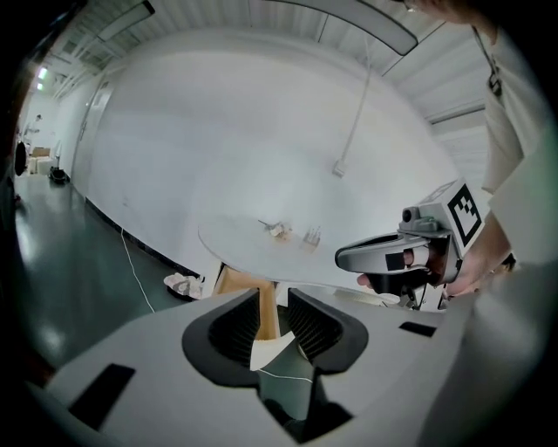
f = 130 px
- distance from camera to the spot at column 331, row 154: 88.3 centimetres
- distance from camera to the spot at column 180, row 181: 88.0 centimetres
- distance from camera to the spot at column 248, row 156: 86.7 centimetres
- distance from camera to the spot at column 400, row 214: 101.4 centimetres
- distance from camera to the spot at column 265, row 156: 87.2 centimetres
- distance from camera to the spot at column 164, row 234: 96.4 centimetres
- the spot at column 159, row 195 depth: 89.4 centimetres
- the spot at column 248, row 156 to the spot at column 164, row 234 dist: 100.3 centimetres
